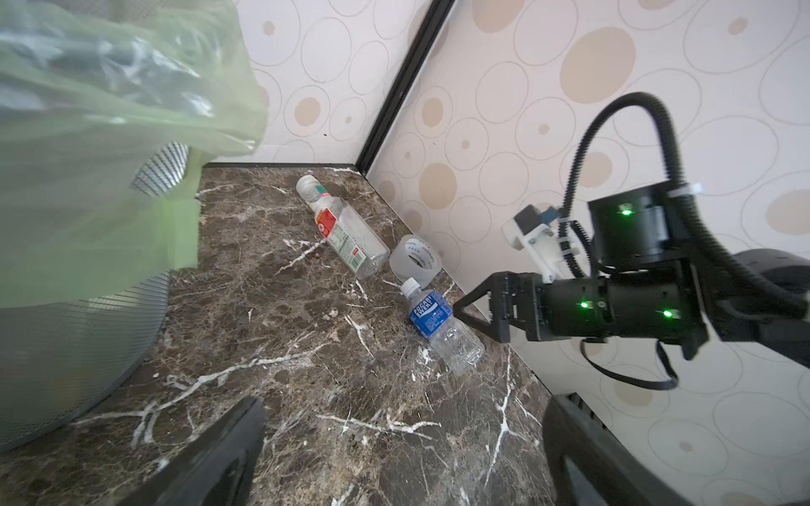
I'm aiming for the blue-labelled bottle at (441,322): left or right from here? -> right
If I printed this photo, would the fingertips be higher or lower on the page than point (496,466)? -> higher
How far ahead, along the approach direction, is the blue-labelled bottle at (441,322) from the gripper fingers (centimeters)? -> 28.7 centimeters
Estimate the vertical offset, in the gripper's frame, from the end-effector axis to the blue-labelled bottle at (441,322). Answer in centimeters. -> 20.1 centimeters down
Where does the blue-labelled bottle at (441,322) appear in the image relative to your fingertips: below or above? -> above
